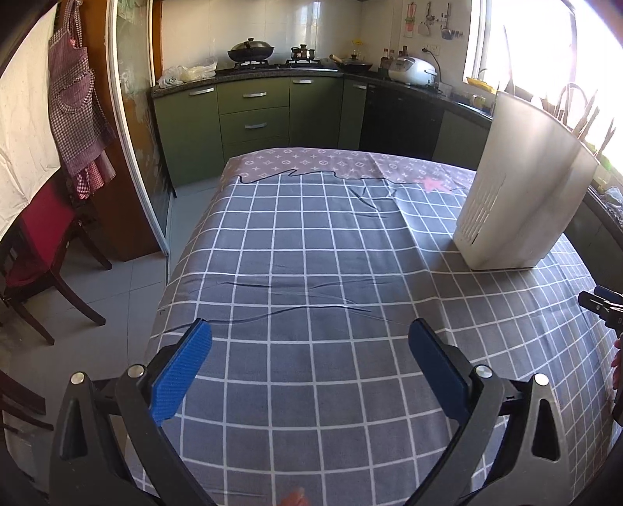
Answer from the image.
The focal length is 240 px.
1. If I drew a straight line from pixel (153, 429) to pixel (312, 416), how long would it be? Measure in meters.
0.091
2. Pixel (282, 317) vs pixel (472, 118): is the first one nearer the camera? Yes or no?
yes
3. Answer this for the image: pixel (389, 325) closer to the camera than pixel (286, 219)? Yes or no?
yes
